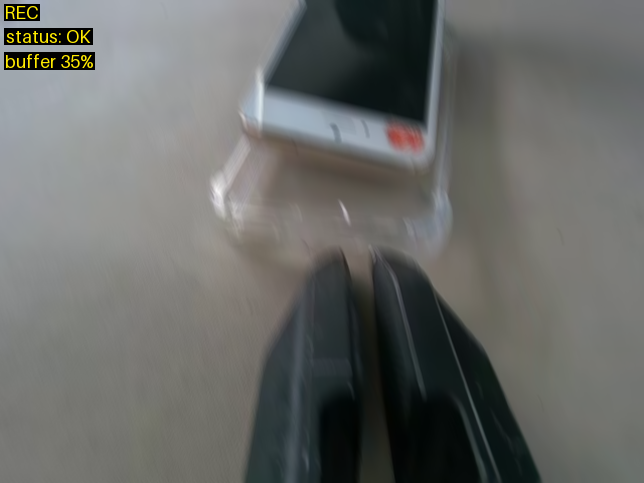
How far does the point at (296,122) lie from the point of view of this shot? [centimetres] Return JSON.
{"result_cm": 10.8}

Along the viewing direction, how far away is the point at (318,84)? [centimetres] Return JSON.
{"result_cm": 11.8}

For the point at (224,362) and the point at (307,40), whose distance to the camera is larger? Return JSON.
{"result": "point at (307,40)"}

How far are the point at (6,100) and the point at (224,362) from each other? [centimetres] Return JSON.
{"result_cm": 12.3}

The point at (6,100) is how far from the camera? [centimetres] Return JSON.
{"result_cm": 13.4}

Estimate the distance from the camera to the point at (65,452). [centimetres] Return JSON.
{"result_cm": 7.8}

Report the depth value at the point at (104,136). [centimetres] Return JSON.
{"result_cm": 12.7}

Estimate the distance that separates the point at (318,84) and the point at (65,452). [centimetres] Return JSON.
{"result_cm": 10.9}

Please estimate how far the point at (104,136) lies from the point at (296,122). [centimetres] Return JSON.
{"result_cm": 6.6}

